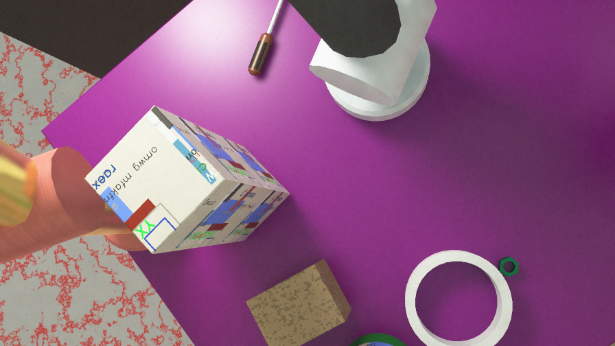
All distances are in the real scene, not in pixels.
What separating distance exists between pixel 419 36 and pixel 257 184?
6.69 inches

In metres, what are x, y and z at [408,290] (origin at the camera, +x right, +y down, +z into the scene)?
(0.092, 0.107, 0.526)

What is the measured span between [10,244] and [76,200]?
0.052 m

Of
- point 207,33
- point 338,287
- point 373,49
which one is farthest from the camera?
point 207,33

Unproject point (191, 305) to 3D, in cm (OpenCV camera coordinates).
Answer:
(-11.6, 13.4, 58.1)

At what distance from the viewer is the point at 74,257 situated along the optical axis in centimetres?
139.0

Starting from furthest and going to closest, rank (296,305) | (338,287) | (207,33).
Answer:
1. (207,33)
2. (338,287)
3. (296,305)

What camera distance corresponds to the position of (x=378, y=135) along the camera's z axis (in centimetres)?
56.5

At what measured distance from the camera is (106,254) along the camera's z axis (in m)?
1.378

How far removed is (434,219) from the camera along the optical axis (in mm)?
551

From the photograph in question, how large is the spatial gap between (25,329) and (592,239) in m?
1.319

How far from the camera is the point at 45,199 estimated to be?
0.378 meters

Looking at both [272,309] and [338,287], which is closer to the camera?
[272,309]

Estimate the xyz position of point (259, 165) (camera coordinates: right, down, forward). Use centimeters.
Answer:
(-4.7, -0.8, 56.0)

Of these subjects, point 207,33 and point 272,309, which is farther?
point 207,33

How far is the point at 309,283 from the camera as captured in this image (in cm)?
49.4

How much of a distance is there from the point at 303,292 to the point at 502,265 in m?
0.187

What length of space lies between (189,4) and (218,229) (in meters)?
0.276

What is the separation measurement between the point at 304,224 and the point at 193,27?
23.6 cm

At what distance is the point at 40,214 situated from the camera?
1.250ft

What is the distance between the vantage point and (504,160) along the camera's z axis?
0.545 meters

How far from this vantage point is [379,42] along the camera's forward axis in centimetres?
41.5

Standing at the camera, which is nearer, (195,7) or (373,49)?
(373,49)
